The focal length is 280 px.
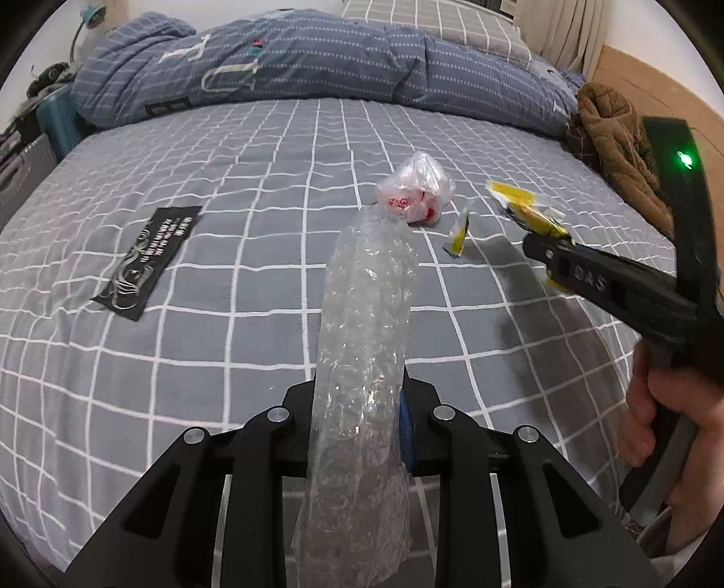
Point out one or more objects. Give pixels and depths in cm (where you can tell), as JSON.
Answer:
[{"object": "brown garment", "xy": [616, 131]}, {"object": "black packet", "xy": [147, 256], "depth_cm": 17.9}, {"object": "blue quilt", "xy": [294, 59]}, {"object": "grey checked bed sheet", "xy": [226, 181], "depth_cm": 26.5}, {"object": "small torn wrapper scrap", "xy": [459, 233], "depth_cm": 21.7}]

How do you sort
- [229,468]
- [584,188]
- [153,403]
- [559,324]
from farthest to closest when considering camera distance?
[584,188] > [559,324] > [153,403] > [229,468]

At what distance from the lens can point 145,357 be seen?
0.441ft

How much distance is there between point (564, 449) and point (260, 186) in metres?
0.344

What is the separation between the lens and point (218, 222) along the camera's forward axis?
0.710 feet

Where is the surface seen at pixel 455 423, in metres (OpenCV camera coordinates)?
(0.028, 0.036, 0.071)

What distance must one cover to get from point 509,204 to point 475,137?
0.444 meters

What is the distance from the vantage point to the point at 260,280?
0.186m

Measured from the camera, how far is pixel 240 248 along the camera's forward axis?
20.1 cm

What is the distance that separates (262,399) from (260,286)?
79mm

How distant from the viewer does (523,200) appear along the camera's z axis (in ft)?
0.563

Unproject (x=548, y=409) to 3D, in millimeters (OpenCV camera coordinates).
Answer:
(124, 73, 141)

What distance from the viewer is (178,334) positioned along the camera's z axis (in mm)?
150

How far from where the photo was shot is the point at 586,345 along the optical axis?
6.89 inches

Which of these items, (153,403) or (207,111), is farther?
(207,111)

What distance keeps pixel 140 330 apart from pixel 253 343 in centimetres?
8.4

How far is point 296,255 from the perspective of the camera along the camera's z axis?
20.3 cm

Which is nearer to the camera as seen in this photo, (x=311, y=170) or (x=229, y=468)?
(x=229, y=468)
